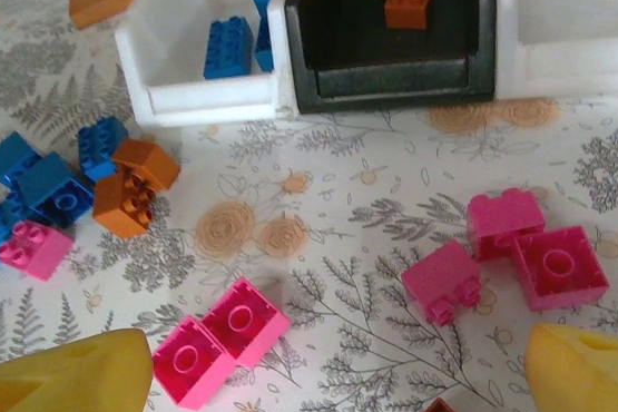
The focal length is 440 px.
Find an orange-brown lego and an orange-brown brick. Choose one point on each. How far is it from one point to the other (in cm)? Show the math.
Orange-brown lego: at (145, 158), depth ≈ 28.5 cm
Orange-brown brick: at (408, 5), depth ≈ 32.4 cm
Offset in the image plane ≈ 21.5 cm
Depth offset = 32.4 − 28.5 = 3.9 cm
Straight-line distance = √(offset in the image plane² + depth offset²) = √(21.5² + 3.9²) = 21.9 cm
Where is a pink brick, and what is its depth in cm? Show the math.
Position in the image: (442, 283)
Opposite edges: (417, 304), (475, 263)
Size in the image = √((475 − 417)² + (304 − 263)²) = 71 px
True size ≈ 3.3 cm
Depth = focal length × true size / size in the image = 440 × 3.3 / 71 = 20.5 cm
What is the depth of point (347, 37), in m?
0.35
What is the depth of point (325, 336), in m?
0.23
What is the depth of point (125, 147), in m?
0.30
